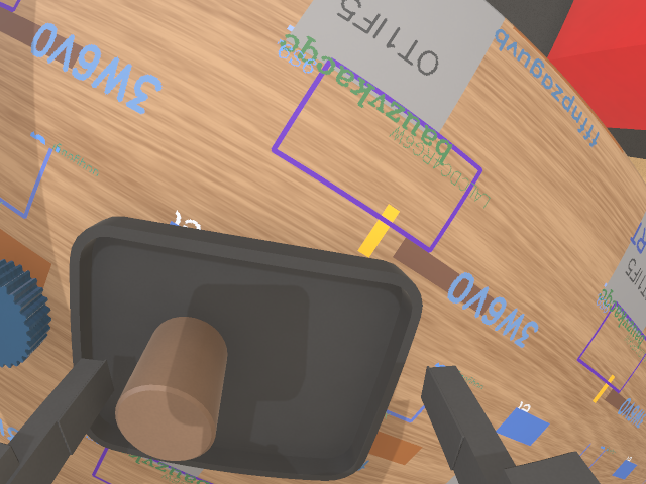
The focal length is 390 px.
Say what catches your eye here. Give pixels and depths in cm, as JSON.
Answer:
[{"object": "tray", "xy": [272, 328], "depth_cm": 13.4}, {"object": "cylinder", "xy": [175, 391], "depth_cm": 8.9}, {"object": "gear", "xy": [9, 310], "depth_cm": 10.5}]

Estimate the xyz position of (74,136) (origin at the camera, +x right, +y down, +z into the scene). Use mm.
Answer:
(-83, -36, 110)

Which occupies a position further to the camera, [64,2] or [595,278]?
[595,278]

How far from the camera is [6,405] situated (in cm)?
13.2

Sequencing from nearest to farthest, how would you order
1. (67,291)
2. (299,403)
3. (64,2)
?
(64,2) < (67,291) < (299,403)

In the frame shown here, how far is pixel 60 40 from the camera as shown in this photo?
10.0 centimetres

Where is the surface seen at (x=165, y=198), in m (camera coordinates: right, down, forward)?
(-0.051, -0.014, 0.120)

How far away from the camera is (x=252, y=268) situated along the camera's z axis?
0.128m

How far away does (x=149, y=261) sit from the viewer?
122mm

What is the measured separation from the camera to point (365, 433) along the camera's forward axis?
5.64 inches

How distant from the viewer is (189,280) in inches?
4.95

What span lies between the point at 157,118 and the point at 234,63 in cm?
3.0

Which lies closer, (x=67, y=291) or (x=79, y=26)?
(x=79, y=26)

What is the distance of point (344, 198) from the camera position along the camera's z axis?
0.129 metres

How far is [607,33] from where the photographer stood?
2.460 ft

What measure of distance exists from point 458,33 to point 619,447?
294mm

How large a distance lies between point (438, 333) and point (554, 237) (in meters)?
0.064

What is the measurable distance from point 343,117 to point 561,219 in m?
0.101
